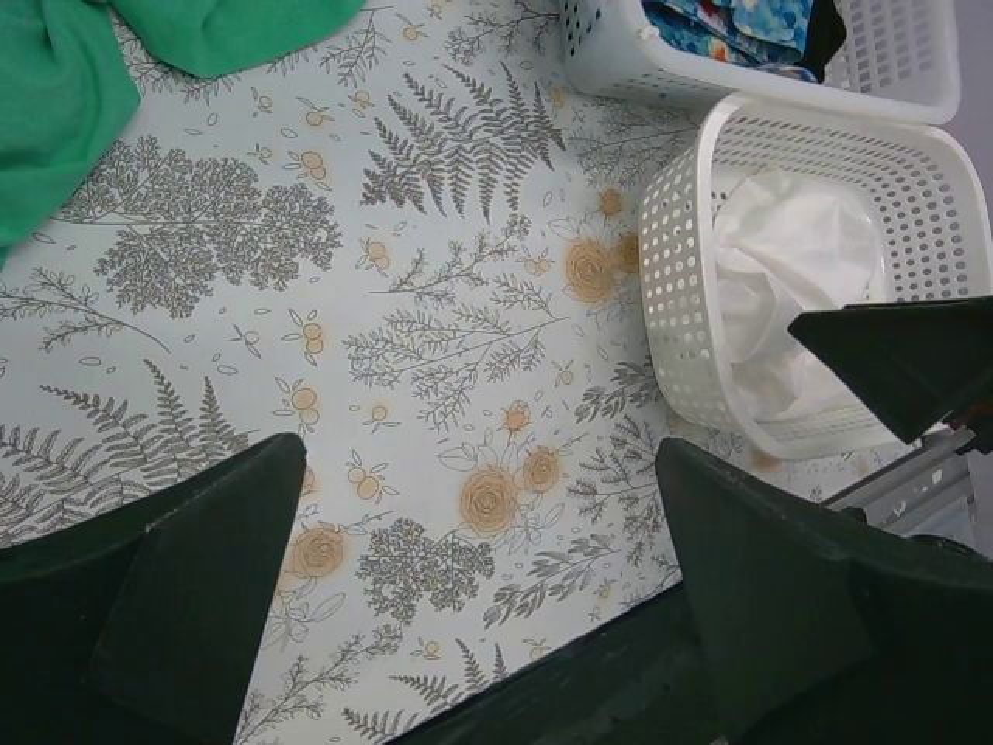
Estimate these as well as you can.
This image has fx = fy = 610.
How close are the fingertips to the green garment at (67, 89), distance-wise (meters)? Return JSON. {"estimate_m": 0.252}
